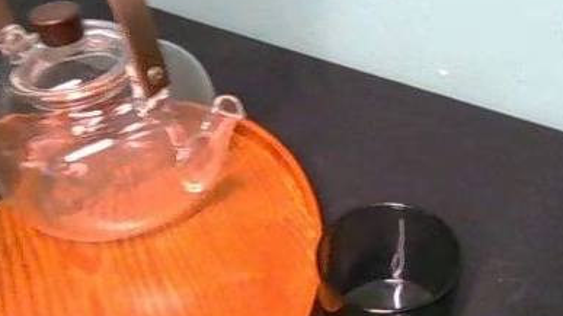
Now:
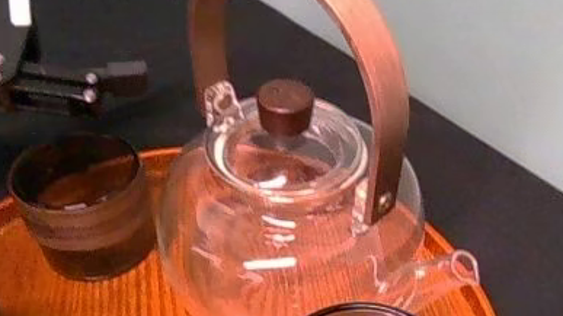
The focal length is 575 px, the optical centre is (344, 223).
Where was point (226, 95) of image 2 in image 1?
[15, 34]
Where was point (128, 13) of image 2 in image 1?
out of view
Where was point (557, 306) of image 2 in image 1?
[360, 152]
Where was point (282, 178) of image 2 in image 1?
[76, 80]
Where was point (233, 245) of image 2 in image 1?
[52, 147]
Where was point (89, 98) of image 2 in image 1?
out of view
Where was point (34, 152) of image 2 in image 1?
out of view
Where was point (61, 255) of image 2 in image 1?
out of view
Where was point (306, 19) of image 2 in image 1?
out of view
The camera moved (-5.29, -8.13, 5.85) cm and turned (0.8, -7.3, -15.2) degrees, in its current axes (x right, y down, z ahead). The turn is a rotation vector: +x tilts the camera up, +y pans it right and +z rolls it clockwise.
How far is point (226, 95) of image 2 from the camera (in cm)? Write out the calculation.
Same point in image 1: (15, 34)
Lens distortion: small
Corrected for the turn = (15, 34) rotated by (-0.8, 7.3, 15.2) degrees = (162, -13)
Disparity in y = -13 − 95 = -108 px
Pixels from centre = -13 − 223 = -236 px
Depth = (focal length × move down − pixels from centre × move ahead) / disparity = (575 × (-8.13) − (-236) × 5.85) / (-108) = (-4674.75 − (-1380.6)) / (-108) = -3294.15 / (-108) = 30.5 cm
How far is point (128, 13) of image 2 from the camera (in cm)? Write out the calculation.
Same point in image 1: out of view, so can't triangulate
Estimated depth ≈ 59.7 cm
